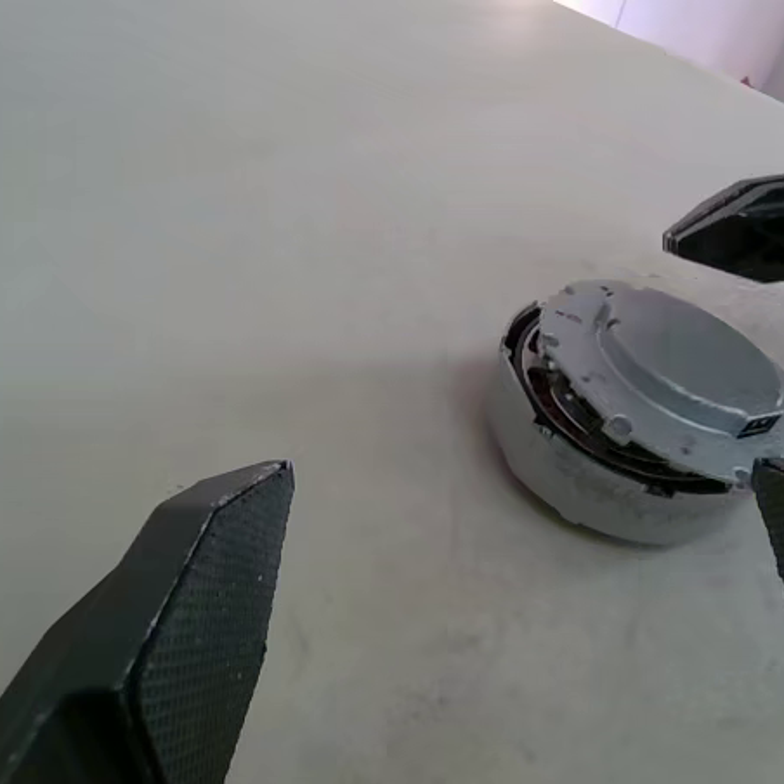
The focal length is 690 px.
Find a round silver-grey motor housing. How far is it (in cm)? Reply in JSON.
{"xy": [639, 408], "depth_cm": 18.6}
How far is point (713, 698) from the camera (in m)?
0.16
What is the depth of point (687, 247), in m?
0.20
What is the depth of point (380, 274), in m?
0.26
